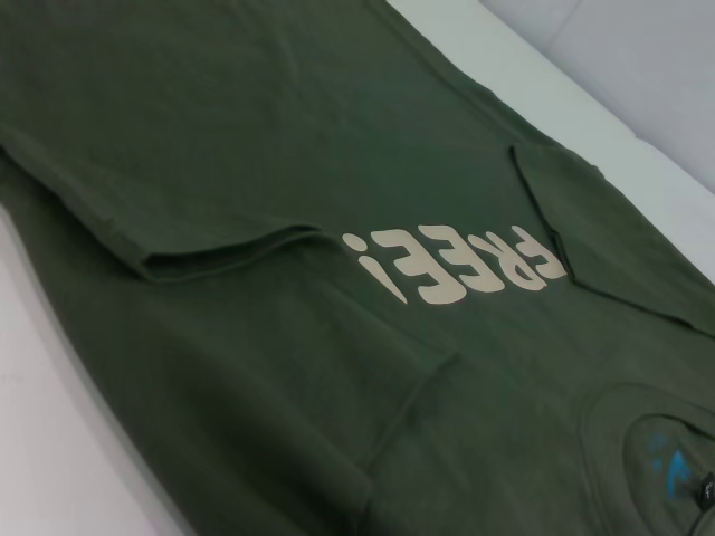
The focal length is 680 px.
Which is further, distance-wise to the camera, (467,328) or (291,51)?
(291,51)

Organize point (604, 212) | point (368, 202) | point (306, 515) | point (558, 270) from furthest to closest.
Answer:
point (604, 212), point (558, 270), point (368, 202), point (306, 515)

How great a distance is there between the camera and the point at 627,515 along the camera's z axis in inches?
10.82

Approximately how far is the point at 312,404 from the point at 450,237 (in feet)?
0.599

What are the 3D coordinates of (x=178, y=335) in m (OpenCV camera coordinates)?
(-0.057, 0.021, 0.228)

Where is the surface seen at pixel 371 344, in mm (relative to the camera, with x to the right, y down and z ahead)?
(8, 29, 274)

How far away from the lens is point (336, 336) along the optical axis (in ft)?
0.877

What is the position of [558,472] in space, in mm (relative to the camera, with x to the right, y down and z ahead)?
(83, 80, 275)

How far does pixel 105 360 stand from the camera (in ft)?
0.685

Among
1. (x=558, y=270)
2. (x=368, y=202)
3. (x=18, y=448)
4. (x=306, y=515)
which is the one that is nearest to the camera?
(x=18, y=448)

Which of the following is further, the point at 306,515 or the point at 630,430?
the point at 630,430

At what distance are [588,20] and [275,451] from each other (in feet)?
2.935

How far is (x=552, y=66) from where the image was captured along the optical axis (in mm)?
943

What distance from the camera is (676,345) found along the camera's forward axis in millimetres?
424

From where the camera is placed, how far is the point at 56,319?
21.4 centimetres

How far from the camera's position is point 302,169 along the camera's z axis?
0.363m

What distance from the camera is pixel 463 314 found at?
0.331 meters

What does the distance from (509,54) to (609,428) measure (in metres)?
0.655

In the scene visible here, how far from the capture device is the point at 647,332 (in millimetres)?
419

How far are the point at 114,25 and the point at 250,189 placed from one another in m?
0.145

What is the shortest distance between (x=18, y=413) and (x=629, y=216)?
1.579 feet

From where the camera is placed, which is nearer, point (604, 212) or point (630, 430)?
point (630, 430)

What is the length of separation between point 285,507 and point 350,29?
0.492m
